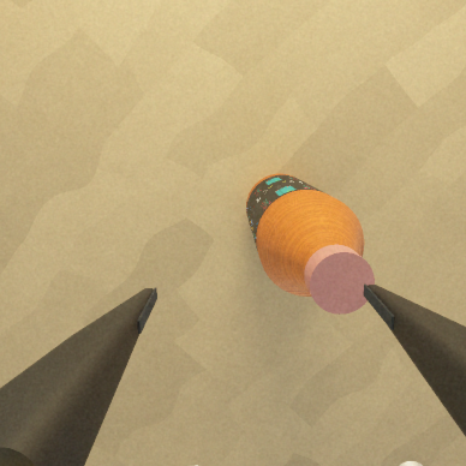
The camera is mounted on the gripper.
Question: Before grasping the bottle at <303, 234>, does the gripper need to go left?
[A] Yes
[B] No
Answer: B

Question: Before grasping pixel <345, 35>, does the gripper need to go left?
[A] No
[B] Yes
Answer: A

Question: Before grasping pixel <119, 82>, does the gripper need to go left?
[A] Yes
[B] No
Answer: A

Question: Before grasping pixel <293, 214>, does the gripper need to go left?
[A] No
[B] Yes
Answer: A

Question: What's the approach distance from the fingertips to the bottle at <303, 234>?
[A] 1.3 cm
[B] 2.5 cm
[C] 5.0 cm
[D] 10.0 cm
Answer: C

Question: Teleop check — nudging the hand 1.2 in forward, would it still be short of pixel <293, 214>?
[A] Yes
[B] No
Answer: A

